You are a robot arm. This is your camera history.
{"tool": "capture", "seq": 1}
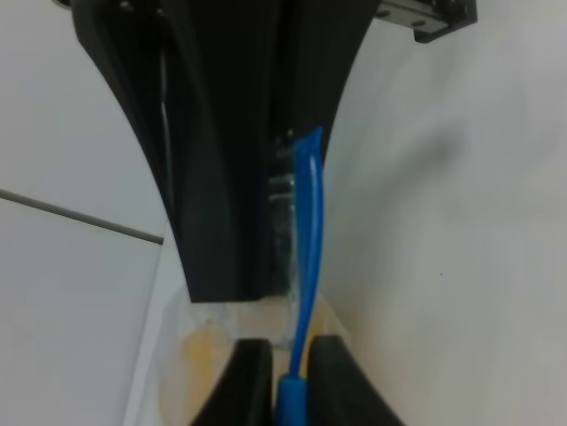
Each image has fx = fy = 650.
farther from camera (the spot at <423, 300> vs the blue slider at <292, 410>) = spot at <423, 300>
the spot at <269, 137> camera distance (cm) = 12.8
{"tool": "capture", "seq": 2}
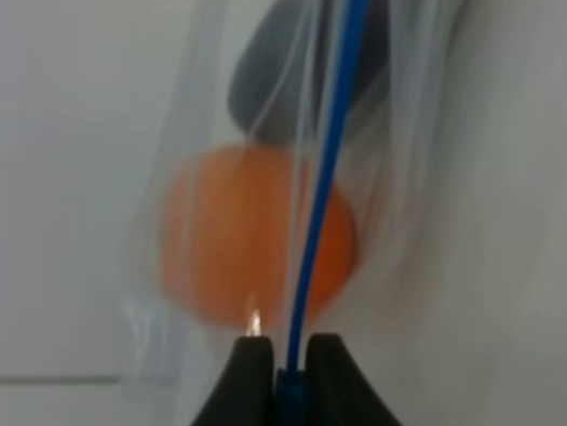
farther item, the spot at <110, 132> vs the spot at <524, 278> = spot at <110, 132>
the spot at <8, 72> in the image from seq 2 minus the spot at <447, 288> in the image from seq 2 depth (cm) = 14.2
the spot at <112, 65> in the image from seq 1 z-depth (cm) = 13.7
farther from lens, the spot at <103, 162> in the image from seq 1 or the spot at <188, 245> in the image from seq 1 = spot at <103, 162> in the image from seq 1
